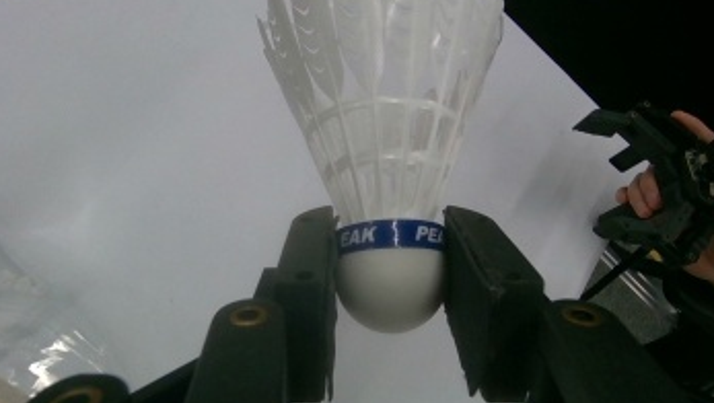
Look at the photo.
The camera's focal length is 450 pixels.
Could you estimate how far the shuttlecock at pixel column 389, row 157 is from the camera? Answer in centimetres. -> 9.4 centimetres
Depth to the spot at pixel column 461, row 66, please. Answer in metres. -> 0.095 metres
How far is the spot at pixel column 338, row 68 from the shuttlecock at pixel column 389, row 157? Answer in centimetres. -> 2.1 centimetres
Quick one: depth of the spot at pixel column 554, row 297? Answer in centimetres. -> 41.3 centimetres
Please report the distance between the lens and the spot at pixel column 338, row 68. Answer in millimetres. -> 93 millimetres
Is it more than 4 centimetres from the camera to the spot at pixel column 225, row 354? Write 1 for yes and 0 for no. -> 1
